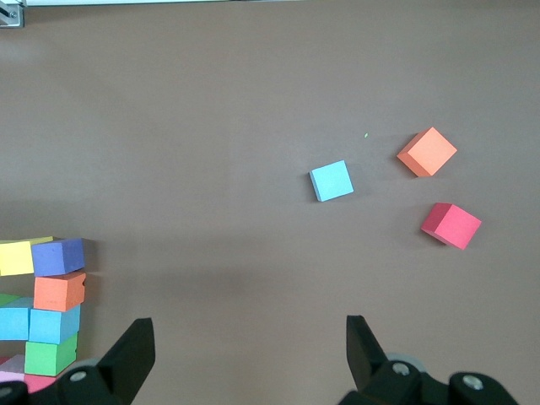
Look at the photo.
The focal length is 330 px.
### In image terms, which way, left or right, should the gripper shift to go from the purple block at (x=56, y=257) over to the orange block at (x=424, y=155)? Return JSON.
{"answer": "right"}

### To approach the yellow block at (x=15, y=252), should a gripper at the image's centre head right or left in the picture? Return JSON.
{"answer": "left"}

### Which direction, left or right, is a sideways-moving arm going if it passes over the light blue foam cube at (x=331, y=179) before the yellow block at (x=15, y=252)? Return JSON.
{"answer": "left"}

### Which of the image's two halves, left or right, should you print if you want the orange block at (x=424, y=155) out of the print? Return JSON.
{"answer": "left"}

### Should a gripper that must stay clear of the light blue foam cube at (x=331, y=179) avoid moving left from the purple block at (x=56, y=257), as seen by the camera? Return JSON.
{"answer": "no"}

